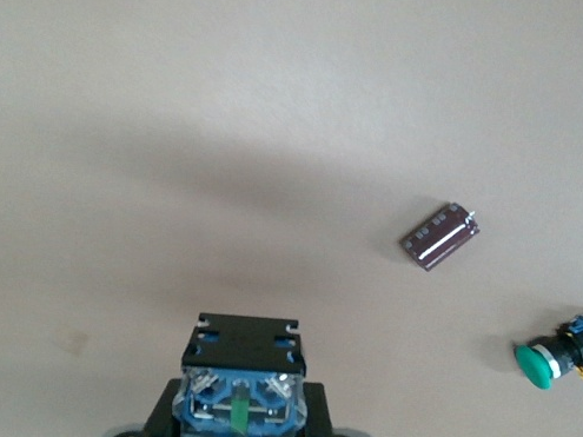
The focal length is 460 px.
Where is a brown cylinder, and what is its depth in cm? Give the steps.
Pixel: (439, 236)
Edges: (410, 258), (469, 212)
Size in the image = √((469 − 410)² + (258 − 212)²) = 75 px
Physical size ≈ 5.4 cm
Distance from the camera = focal length × physical size / size in the image = 460 × 5.4 / 75 = 33.1 cm
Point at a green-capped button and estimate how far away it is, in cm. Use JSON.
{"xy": [571, 350], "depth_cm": 36.8}
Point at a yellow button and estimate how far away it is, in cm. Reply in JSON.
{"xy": [242, 398], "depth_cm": 12.8}
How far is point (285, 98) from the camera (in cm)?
34.2
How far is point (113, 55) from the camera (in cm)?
33.4
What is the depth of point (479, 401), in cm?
40.4
